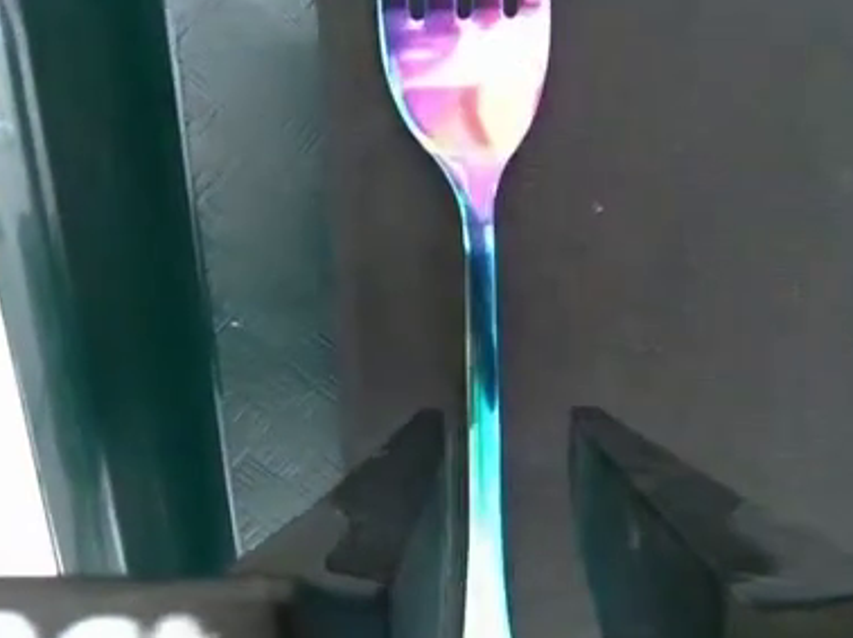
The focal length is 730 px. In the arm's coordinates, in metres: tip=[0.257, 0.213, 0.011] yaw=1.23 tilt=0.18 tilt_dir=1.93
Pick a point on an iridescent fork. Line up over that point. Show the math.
Iridescent fork: pixel (479, 240)
Spot straight below the gripper: (502, 414)
Gap right in the image: about -0.004 m
Gap up in the image: about 0.028 m
Image right, in the arm's axes = (cos(yaw), sin(yaw)) = (cos(1.23), sin(1.23)) = (0.334, 0.942)
Image up, in the arm's axes = (-sin(yaw), cos(yaw)) = (-0.942, 0.334)
Move = gap right * image right + gap up * image up = -0.004 * (0.334, 0.942) + 0.028 * (-0.942, 0.334) = (-0.028, 0.006) m
Goal = tip + move = (0.257, 0.213) + (-0.028, 0.006) = (0.229, 0.219) m
Distance to move = sqrt((-0.028)^2 + 0.006^2) = 0.029 m
Lined up before the move (within 0.02 m)? 0.029 >= 0.02, so no
